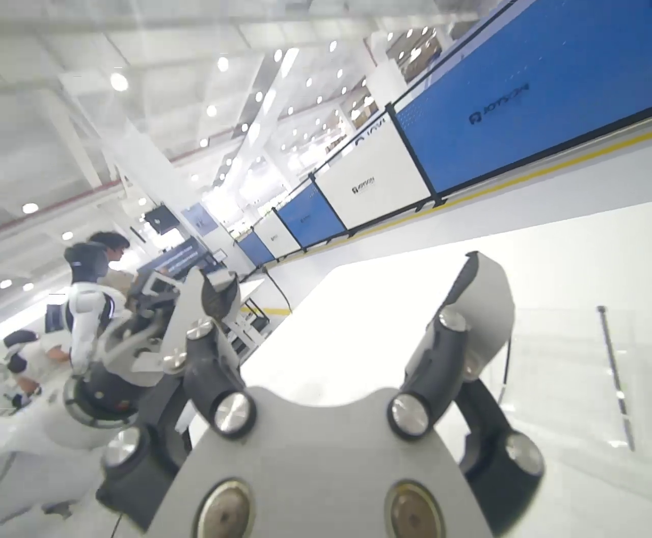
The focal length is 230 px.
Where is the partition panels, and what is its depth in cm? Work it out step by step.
Pixel: (510, 103)
Opposite edges: (510, 21), (559, 151)
Apparent size = sqrt((559 - 510)^2 + (151 - 21)^2) = 139 px
True size ≈ 88.2 cm
Depth = focal length * true size / apparent size = 230 * 88.2 / 139 = 145.9 cm
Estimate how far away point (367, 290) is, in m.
0.548
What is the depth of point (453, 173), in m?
2.064
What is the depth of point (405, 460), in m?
0.051
